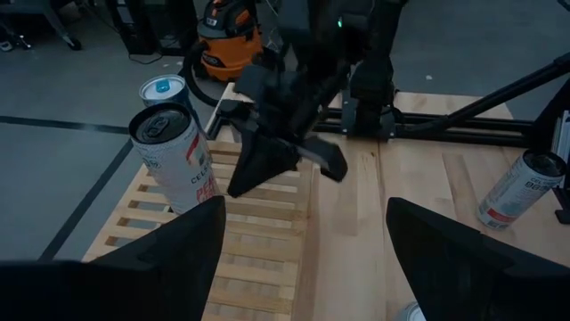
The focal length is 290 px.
The actual length of the tall can at pixel (535, 174) is close to 159 millimetres.
The distance between the lens and the blue-topped can at pixel (165, 89) is 323 millimetres.
The camera's distance to the tall can at pixel (535, 174) comes out to 411 millimetres.
